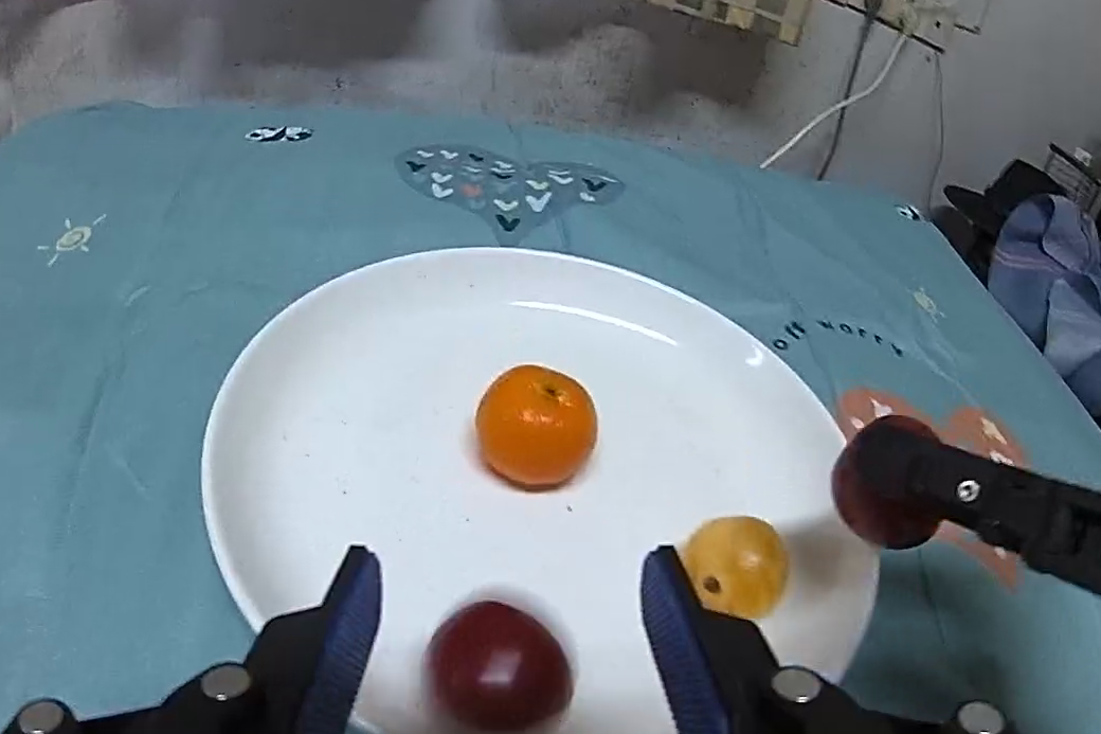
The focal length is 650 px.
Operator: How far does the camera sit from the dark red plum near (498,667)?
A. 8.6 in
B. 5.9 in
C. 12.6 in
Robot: B
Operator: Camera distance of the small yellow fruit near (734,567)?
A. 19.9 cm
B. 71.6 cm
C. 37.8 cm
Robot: A
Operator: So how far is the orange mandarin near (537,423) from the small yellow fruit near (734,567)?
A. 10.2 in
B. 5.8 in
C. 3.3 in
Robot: C
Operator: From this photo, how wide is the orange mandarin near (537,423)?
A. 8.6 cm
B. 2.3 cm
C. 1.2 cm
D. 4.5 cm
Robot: D
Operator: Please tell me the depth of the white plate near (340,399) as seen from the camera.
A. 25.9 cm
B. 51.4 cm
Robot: A
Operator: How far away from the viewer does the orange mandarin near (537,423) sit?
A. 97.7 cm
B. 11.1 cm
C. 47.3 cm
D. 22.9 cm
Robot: D
